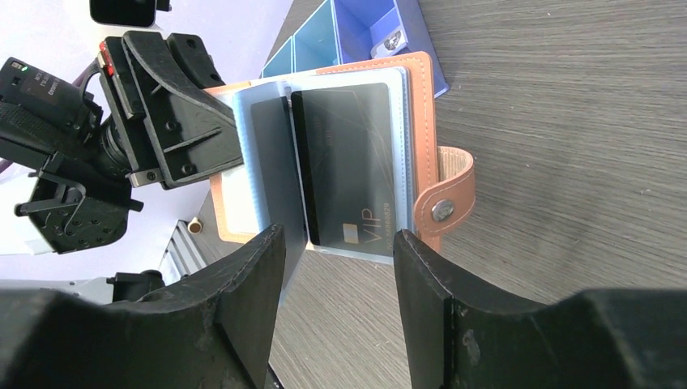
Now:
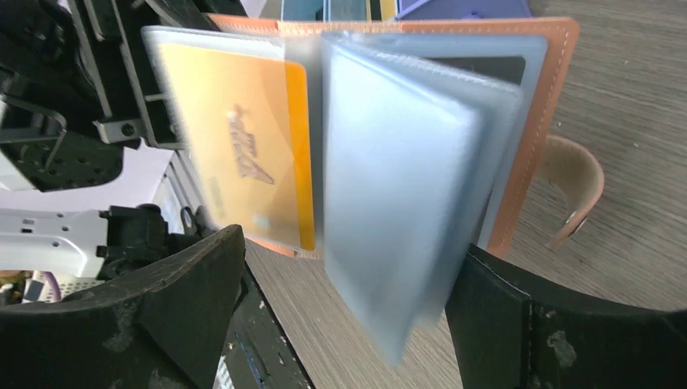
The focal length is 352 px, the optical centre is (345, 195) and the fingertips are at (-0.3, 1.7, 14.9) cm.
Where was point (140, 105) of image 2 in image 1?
[159, 158]
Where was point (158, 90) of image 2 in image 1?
[173, 143]
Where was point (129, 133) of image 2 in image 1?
[152, 178]
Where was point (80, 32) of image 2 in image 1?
[115, 114]
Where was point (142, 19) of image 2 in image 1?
[160, 100]
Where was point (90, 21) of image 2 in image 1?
[122, 106]
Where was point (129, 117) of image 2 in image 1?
[151, 167]
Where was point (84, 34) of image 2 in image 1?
[118, 115]
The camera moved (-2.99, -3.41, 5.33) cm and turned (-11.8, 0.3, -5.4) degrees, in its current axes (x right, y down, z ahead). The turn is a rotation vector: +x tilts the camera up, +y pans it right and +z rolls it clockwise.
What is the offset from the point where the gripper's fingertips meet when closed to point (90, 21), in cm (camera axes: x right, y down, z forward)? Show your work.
In image 1: (122, 106)
Lens distortion: too large to triangulate
Depth ≈ 15.2 cm
Right of the camera ≈ -11.2 cm
Down from the camera ≈ -7.6 cm
Offset = (right, down, depth) - fingertips = (-11.2, -7.6, 15.2) - (-0.3, 1.7, 14.9) = (-10.9, -9.3, 0.3) cm
If I closed now, would that point be between the fingertips? no
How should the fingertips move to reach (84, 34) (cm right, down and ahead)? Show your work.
In image 1: (118, 115)
Lens distortion: too large to triangulate
Depth ≈ 15.2 cm
Right of the camera ≈ -11.4 cm
Down from the camera ≈ -7.1 cm
Offset = (right, down, depth) - fingertips = (-11.4, -7.1, 15.2) - (-0.3, 1.7, 14.9) = (-11.1, -8.8, 0.3) cm
If I closed now, would that point be between the fingertips? no
